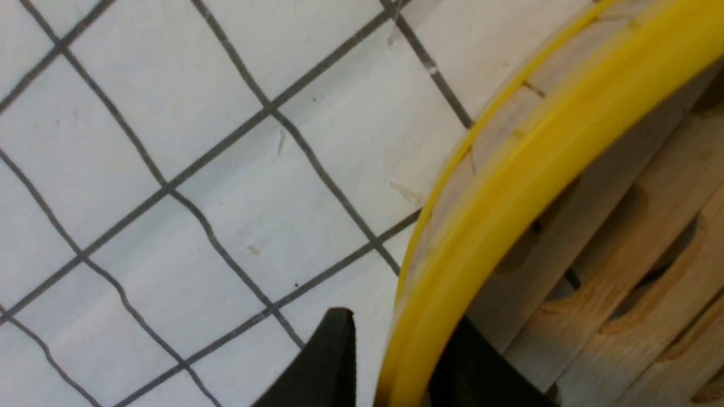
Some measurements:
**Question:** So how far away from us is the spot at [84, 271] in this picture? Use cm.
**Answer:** 16.2cm

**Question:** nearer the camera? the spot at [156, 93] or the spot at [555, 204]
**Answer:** the spot at [555, 204]

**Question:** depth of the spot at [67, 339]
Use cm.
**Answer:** 17.2cm

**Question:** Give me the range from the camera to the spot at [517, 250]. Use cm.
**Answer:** 11.4cm

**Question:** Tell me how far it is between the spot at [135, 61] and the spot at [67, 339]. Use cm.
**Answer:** 9.7cm

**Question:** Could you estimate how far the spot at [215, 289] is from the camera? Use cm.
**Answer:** 15.7cm

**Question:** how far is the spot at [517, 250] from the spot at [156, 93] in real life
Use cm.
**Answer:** 10.3cm

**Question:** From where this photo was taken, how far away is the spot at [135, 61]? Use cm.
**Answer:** 13.9cm

